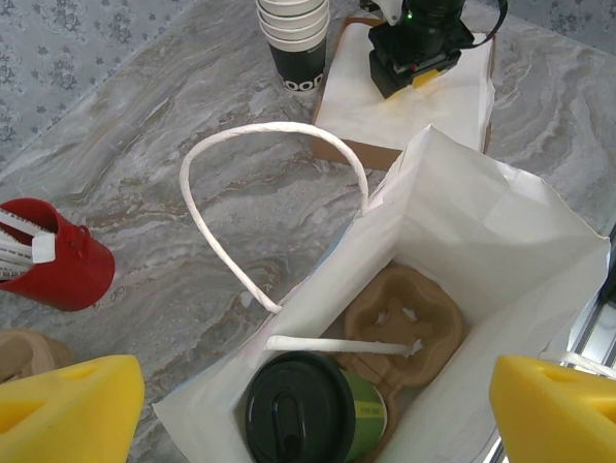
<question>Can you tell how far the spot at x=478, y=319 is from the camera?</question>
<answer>Estimated at 0.39 meters.</answer>
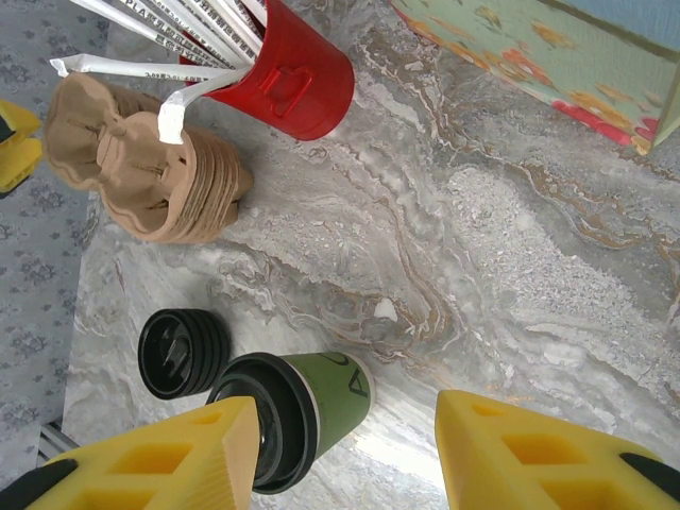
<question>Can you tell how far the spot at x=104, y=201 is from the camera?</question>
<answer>Estimated at 0.39 meters.</answer>
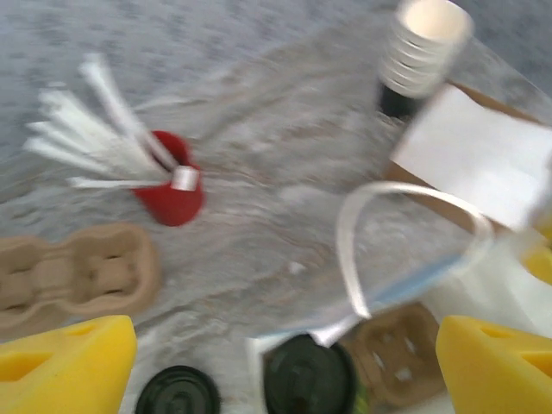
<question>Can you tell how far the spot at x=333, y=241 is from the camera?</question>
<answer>Estimated at 0.51 meters.</answer>
